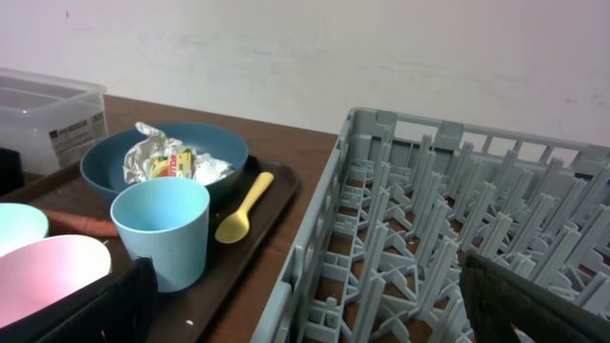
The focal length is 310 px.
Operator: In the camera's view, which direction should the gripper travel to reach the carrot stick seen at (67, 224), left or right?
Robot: left
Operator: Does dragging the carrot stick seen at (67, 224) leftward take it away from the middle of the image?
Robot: yes
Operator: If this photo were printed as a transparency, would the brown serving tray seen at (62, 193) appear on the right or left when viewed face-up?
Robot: left
